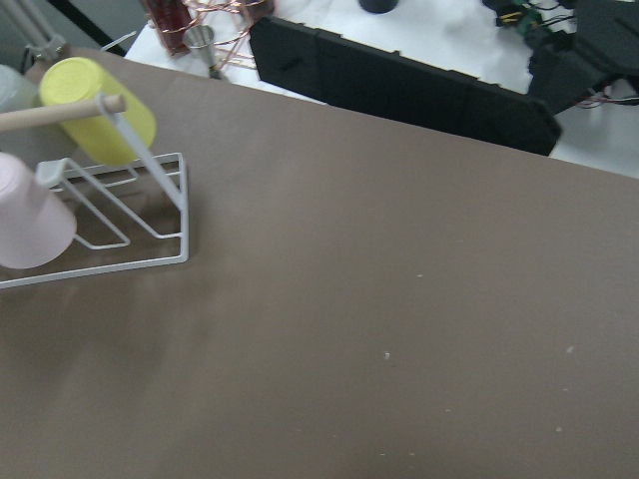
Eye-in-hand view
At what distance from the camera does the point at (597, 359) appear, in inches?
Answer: Close to 16.4 in.
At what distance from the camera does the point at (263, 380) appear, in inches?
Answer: Close to 17.0 in.
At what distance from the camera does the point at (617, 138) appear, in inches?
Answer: Close to 24.6 in.
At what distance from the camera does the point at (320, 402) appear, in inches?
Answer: Close to 16.5 in.
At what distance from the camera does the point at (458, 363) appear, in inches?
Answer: Close to 16.7 in.
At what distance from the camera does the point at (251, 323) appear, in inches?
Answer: Close to 17.9 in.
